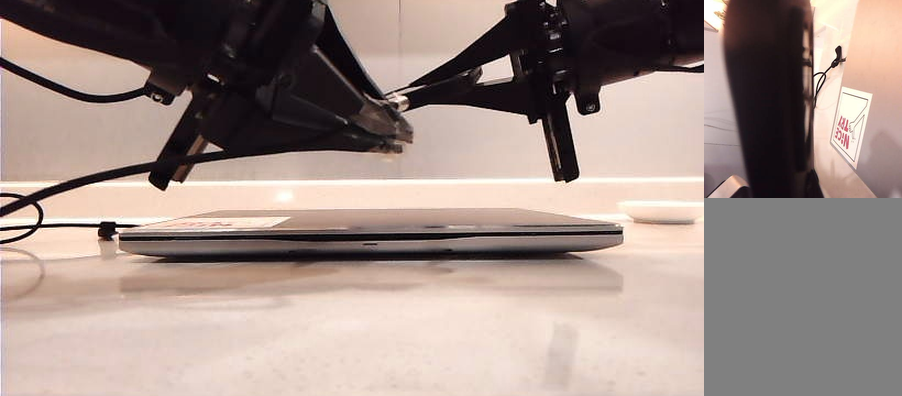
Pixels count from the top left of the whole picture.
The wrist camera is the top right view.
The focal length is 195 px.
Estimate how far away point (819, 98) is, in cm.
48.0
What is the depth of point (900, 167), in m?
0.163
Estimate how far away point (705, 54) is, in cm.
103.5
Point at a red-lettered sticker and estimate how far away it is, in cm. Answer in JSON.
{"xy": [850, 126], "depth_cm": 25.6}
